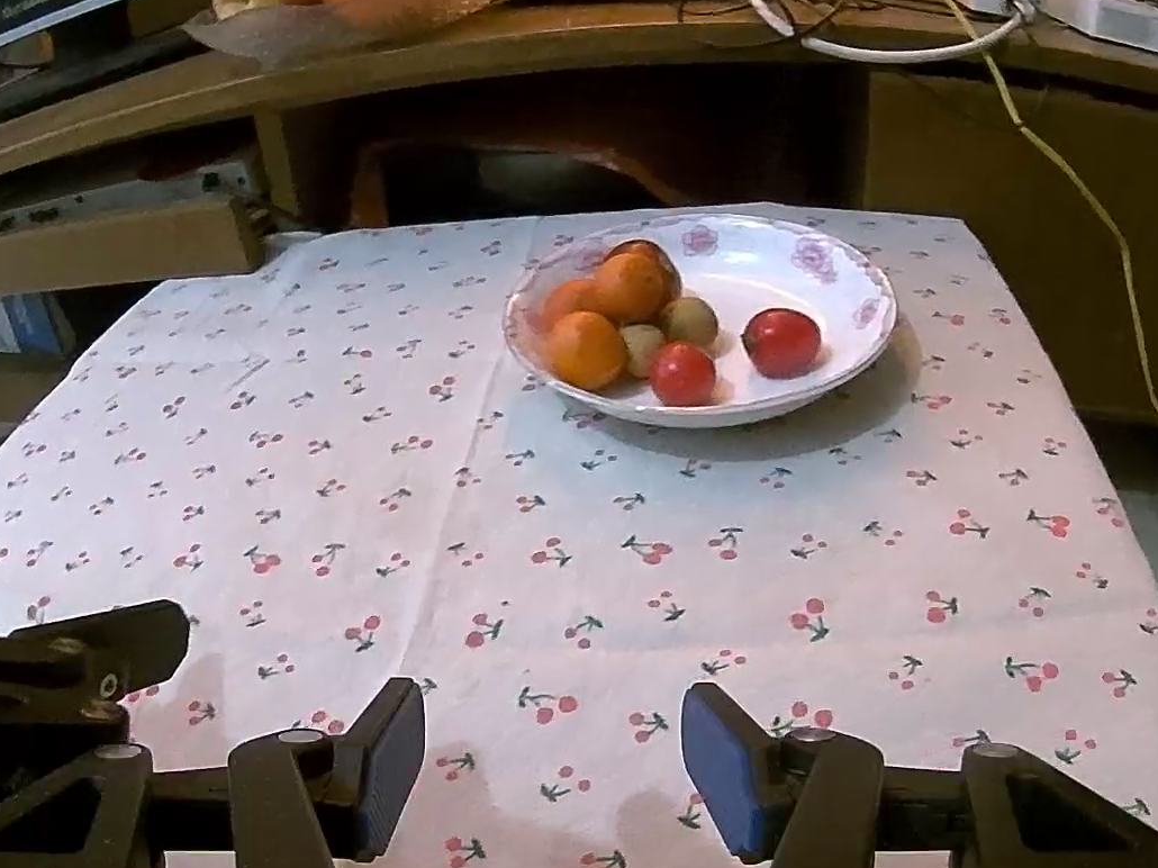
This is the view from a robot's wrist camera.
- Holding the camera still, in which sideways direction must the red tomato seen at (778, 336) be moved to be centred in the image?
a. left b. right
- a
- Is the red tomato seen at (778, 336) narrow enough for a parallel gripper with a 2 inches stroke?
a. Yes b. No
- a
